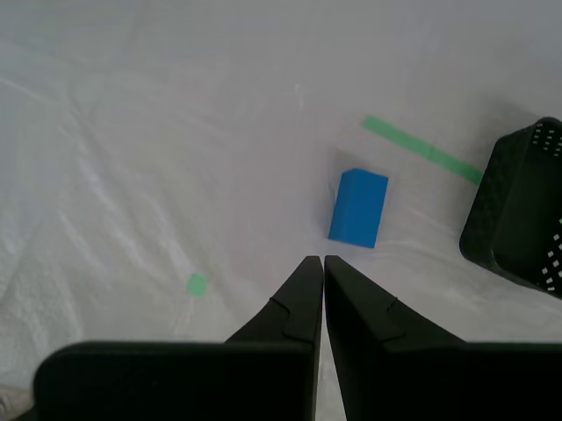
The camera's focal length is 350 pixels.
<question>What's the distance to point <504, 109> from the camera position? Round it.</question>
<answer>~18 inches</answer>
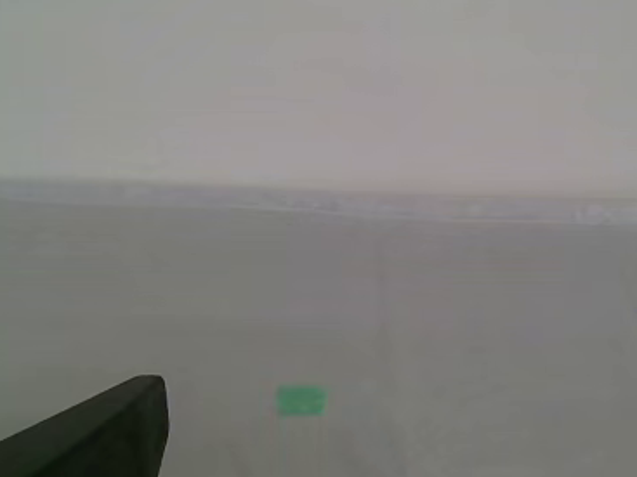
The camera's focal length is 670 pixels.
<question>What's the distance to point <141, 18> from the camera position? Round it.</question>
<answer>~19 inches</answer>
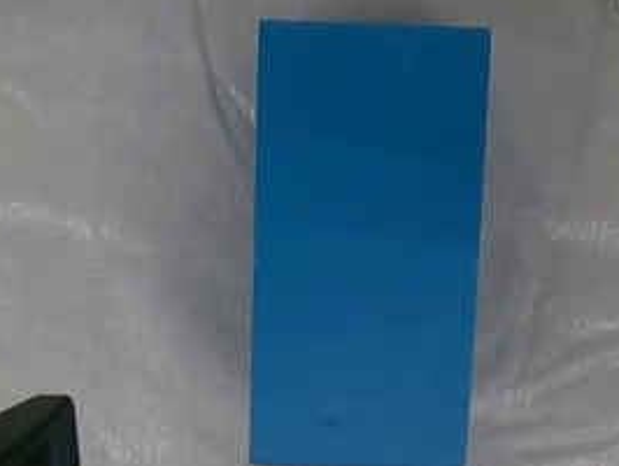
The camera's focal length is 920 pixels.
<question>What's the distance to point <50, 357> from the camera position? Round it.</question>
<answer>~8 inches</answer>
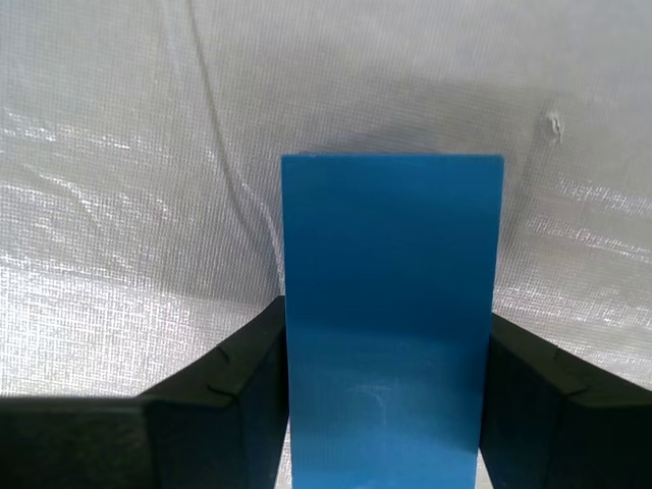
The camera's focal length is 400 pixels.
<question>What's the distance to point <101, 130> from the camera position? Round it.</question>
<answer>~4 inches</answer>
